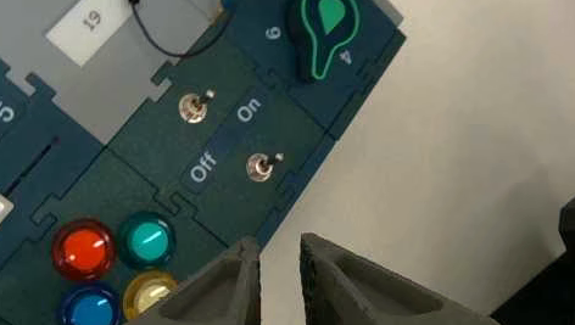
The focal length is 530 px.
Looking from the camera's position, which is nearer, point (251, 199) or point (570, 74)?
point (251, 199)

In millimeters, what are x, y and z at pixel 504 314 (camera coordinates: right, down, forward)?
(212, 150, 533)

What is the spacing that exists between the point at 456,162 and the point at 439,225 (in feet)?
0.210

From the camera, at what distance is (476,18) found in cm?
54.3

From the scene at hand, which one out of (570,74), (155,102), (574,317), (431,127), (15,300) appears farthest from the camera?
(570,74)

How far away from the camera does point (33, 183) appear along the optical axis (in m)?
0.266

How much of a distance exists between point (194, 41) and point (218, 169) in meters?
0.079

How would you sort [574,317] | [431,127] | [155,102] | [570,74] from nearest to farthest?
[155,102]
[574,317]
[431,127]
[570,74]

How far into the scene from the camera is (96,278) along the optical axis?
275mm

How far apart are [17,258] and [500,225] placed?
0.449 meters

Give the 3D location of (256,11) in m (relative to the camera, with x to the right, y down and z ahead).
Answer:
(-0.020, -0.096, 0.337)

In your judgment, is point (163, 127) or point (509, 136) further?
point (509, 136)

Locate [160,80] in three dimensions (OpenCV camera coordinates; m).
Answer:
(-0.075, -0.048, 0.303)

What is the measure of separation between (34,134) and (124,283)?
0.307 feet

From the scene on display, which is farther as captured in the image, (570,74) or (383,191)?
(570,74)

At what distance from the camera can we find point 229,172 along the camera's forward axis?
1.044 ft

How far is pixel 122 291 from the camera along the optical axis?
28.3 cm

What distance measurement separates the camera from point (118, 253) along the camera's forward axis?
0.281 metres

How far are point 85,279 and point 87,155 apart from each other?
0.219 feet

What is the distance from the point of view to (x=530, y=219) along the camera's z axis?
0.561 meters

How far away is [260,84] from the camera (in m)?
0.334

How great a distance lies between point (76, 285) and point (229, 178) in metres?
0.106

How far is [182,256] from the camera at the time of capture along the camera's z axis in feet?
0.985
